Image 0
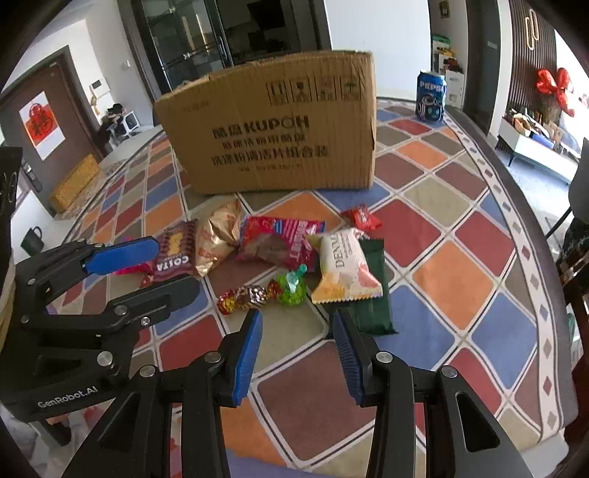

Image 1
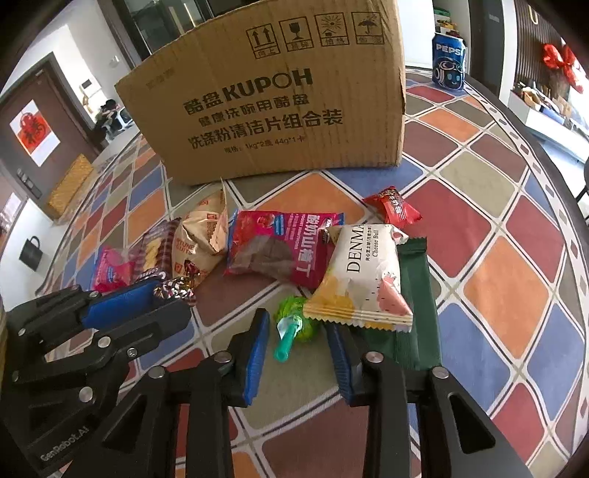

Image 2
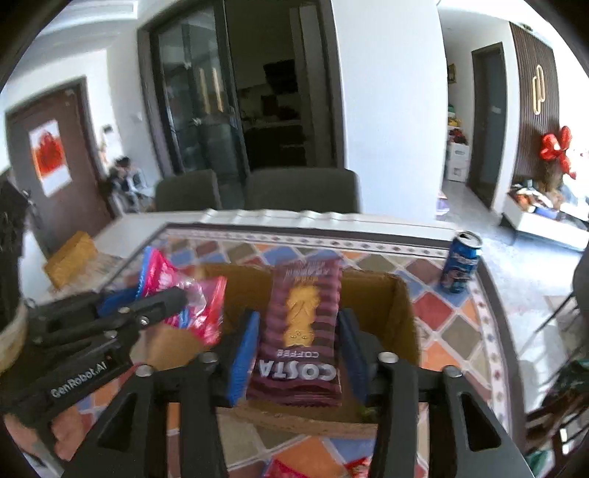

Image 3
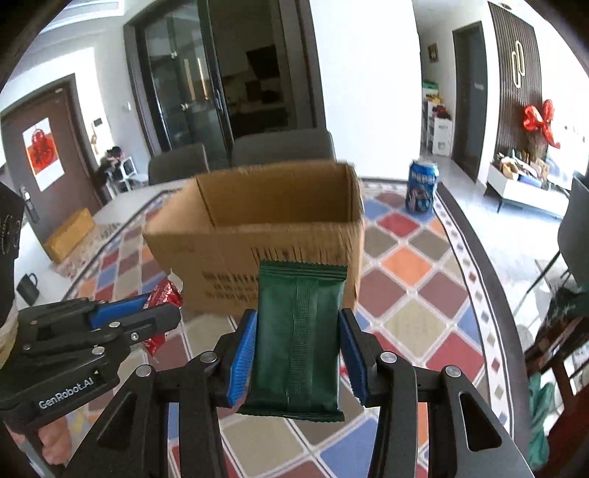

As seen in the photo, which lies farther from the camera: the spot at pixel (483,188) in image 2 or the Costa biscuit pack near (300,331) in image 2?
The spot at pixel (483,188) in image 2
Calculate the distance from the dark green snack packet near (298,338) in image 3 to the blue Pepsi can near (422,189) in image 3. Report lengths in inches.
15.4 inches
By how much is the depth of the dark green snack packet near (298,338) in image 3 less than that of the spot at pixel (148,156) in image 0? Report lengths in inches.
14.8 inches
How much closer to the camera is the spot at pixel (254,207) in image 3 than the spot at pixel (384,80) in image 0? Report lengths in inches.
26.0 inches
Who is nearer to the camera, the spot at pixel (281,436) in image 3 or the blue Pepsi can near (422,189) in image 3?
The spot at pixel (281,436) in image 3
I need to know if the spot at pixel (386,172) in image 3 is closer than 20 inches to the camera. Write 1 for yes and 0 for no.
0
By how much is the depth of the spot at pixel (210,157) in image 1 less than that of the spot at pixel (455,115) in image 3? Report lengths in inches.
77.5 inches
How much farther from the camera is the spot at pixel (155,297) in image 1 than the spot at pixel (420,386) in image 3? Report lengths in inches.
1.8 inches
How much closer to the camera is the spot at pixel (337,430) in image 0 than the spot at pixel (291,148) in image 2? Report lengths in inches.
116.1 inches
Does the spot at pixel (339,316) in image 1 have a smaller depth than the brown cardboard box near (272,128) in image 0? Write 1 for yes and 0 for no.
1
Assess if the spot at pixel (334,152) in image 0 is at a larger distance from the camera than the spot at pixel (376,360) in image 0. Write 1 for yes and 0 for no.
1
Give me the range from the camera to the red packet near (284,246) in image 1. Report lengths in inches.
5.4 inches
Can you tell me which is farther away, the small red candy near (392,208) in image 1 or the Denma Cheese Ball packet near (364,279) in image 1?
The small red candy
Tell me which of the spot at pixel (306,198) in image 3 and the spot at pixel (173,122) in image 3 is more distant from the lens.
The spot at pixel (173,122) in image 3
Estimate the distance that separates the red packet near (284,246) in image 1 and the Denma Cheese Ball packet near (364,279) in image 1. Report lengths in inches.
2.3 inches
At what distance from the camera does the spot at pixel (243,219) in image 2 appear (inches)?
25.8 inches
